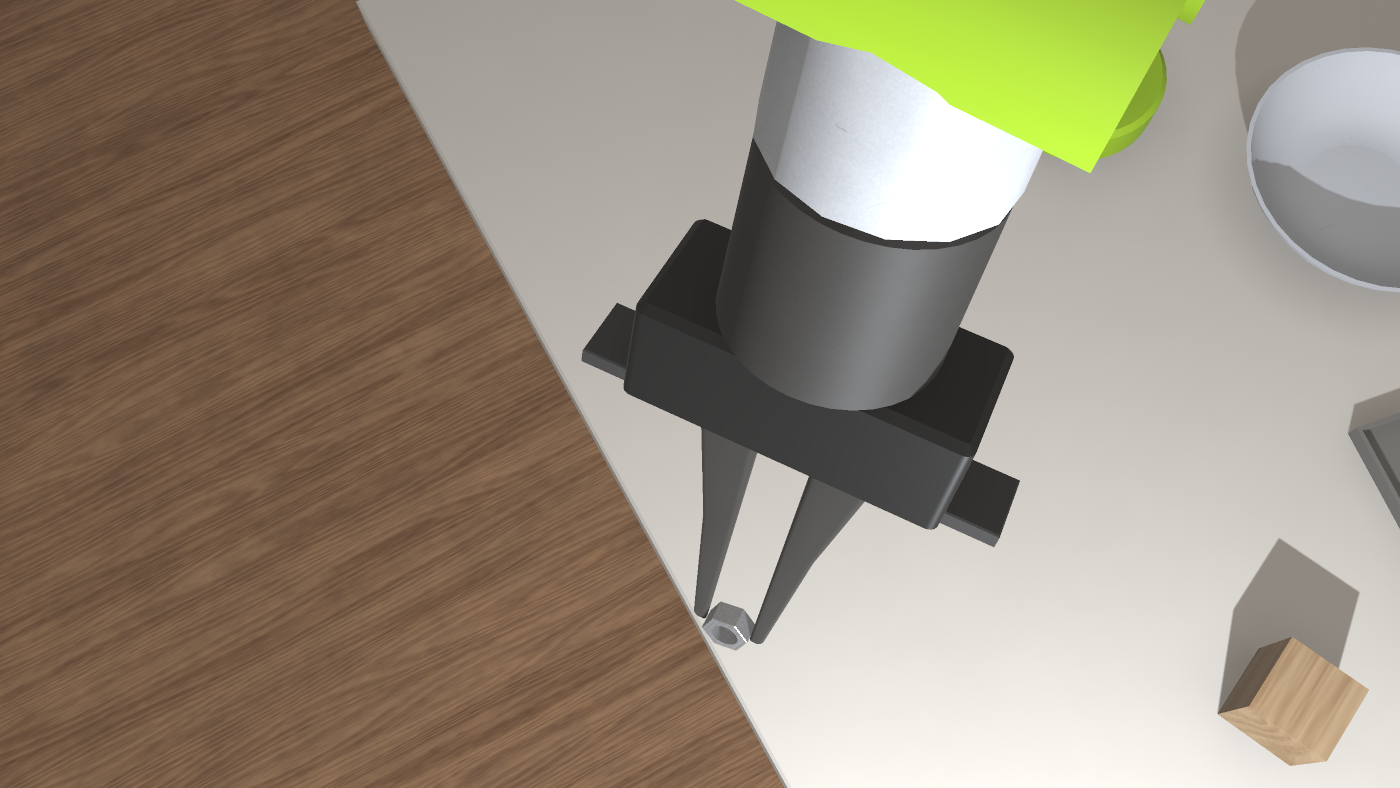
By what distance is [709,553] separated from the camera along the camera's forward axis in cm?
45.3

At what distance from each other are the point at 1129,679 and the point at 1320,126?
16.43 inches

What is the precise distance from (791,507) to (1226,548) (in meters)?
0.276

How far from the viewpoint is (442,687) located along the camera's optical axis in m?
1.407

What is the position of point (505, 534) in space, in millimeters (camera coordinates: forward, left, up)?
(1461, 219, -158)

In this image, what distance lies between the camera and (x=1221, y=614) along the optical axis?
0.807m

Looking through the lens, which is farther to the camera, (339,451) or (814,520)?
(339,451)

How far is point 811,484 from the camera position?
1.317 ft

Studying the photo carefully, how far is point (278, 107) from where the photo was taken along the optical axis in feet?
5.395

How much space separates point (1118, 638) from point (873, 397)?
0.540 meters

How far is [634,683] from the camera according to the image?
4.610ft

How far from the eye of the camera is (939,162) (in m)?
0.270

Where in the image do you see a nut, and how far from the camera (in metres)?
(728, 626), 0.477 metres

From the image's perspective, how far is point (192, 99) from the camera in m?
1.650

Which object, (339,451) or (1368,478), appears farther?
(339,451)

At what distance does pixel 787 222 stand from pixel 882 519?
1.816 feet

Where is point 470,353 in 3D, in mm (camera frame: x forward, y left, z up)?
(1532, 271, 48)

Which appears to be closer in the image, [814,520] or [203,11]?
[814,520]
